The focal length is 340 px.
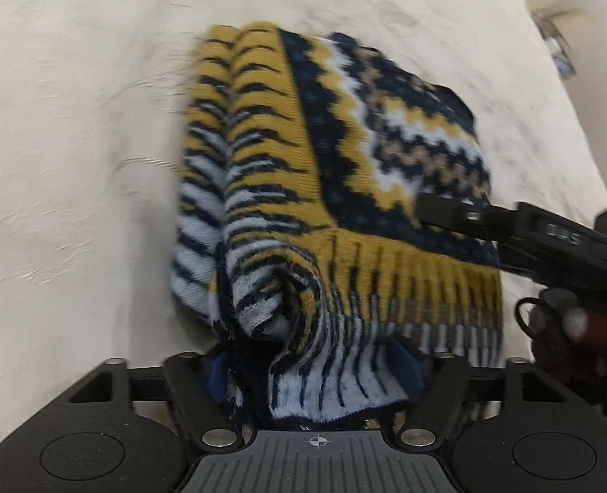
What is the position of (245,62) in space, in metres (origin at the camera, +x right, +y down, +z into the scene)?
(-0.031, -0.094, 0.153)

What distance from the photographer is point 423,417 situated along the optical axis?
0.210ft

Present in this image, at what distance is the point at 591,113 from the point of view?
1338 mm

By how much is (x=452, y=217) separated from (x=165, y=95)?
0.166m

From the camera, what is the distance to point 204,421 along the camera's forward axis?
0.218ft

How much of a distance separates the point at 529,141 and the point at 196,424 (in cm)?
46.7

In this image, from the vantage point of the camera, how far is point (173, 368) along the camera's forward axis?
8.6 cm

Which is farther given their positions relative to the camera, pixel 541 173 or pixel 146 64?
pixel 541 173

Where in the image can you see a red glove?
(592, 349)

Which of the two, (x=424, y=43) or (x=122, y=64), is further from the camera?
(x=424, y=43)

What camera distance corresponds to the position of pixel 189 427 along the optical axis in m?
0.064

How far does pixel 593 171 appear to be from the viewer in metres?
0.665

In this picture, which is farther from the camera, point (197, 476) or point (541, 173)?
point (541, 173)

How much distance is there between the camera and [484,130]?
0.909ft

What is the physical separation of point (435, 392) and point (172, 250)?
121 mm

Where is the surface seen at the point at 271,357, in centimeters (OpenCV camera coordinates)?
(-1.3, 4.2, 12.4)

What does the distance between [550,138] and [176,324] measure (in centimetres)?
61.0

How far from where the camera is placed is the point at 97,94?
0.428ft
